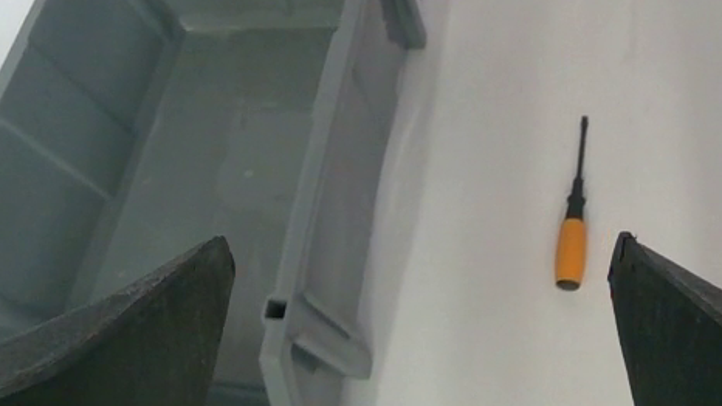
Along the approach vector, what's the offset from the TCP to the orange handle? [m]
0.192 m
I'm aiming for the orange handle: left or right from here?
right
